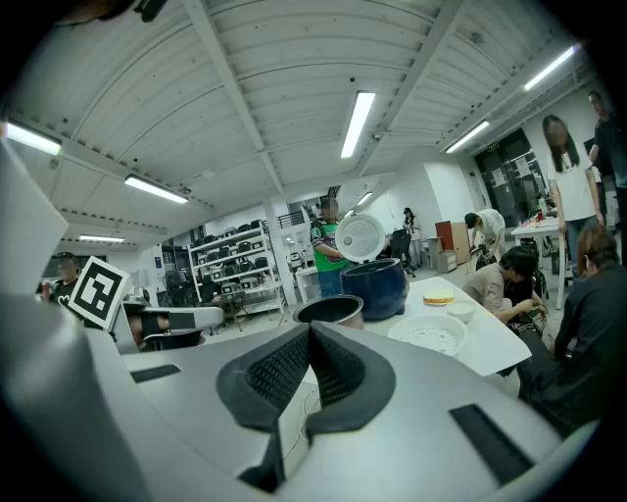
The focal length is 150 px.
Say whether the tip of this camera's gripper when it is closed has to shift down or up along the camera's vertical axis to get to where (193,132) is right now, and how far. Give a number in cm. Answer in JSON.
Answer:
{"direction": "up", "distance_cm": 150.6}

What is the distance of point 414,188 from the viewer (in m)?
3.067

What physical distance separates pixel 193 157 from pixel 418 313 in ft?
9.705

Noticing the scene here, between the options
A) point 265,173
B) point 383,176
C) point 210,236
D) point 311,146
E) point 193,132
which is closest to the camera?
point 193,132

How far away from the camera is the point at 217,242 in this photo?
10.224 ft

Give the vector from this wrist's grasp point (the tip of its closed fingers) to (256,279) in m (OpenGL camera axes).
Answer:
(-1.274, -0.685, -3.188)

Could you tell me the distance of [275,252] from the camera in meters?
3.442

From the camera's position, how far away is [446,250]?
2445mm

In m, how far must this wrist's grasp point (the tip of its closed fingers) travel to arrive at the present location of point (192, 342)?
0.165

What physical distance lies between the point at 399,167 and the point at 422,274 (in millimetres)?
2793

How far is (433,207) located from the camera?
2.682m

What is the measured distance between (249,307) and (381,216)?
16.127 feet

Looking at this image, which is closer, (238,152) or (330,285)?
(330,285)

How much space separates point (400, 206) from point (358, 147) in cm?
219.8

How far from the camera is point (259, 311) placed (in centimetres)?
282.0

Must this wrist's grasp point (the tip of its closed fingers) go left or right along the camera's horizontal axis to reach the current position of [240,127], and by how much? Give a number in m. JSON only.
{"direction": "left", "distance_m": 0.921}

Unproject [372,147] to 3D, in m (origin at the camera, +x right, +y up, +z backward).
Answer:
(1.198, 1.959, -2.432)

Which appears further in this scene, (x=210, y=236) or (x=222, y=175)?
(x=210, y=236)

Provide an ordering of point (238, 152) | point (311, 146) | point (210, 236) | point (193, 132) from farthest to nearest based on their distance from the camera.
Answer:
point (210, 236), point (311, 146), point (238, 152), point (193, 132)

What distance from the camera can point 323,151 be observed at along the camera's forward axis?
8.312ft

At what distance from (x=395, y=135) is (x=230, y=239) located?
4116 mm

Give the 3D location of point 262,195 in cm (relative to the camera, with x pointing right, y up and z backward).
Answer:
(-122.3, 131.5, -347.9)

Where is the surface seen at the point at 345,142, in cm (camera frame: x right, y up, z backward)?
(48.5, 149.7, -181.1)

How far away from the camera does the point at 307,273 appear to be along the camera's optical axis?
290.9 centimetres

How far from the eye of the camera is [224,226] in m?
4.402

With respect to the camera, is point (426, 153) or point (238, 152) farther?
point (426, 153)

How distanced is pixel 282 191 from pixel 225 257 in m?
2.066
